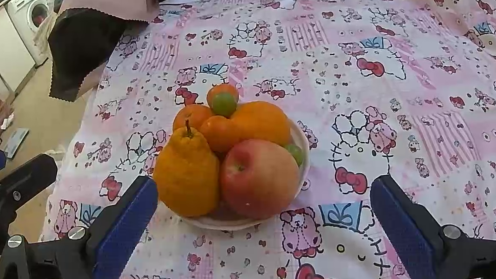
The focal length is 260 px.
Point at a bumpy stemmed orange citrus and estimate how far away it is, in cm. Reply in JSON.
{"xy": [187, 173], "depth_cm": 23.8}
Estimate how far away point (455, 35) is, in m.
0.471
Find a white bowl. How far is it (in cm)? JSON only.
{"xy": [303, 143], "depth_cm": 32.9}
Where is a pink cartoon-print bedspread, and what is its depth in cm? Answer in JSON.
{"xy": [421, 76], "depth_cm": 39.0}
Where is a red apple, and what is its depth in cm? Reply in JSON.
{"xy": [258, 178], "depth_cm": 22.8}
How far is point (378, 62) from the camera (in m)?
0.434
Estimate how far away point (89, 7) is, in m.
0.445
